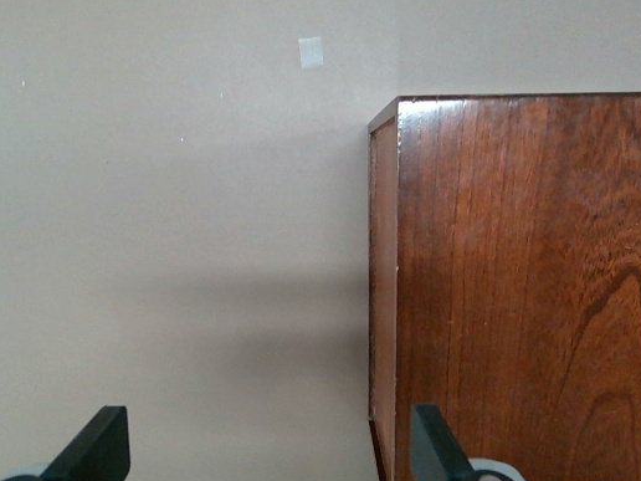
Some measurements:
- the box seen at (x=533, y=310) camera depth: 332 mm
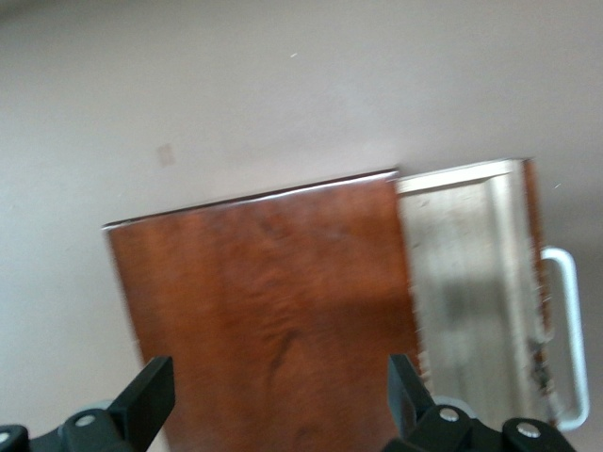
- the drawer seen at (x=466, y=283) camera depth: 345 mm
